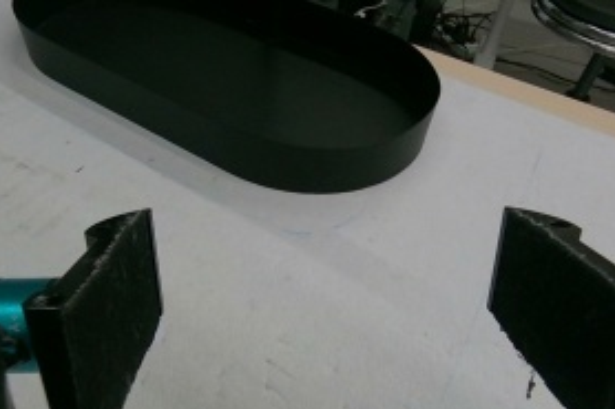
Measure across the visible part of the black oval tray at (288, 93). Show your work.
Physical size: about 21.0 cm
Opposite edges: (87, 96), (436, 96)
Size in the image = 436 - 87 = 349 px
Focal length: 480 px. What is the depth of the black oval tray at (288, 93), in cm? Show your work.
Distance from the camera = focal length * physical size / size in the image = 480 * 21.0 / 349 = 28.9 cm
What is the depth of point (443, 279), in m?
0.22
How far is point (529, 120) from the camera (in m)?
0.32
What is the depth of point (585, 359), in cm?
8.3
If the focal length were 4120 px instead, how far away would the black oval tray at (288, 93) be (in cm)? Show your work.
Distance from the camera = focal length * physical size / size in the image = 4120 * 21.0 / 349 = 247.9 cm
